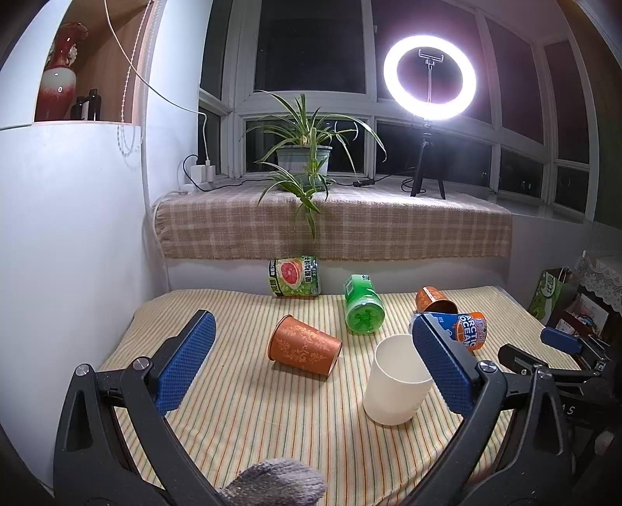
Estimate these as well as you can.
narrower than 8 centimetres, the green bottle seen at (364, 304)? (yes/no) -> yes
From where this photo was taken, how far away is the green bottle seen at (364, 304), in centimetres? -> 36.1 centimetres
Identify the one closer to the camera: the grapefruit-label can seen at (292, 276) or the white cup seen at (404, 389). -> the white cup
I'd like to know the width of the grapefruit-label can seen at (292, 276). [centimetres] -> 9.5 centimetres
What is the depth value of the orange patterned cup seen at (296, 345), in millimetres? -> 285 millimetres
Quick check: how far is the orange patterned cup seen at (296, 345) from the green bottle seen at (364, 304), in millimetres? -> 130 millimetres
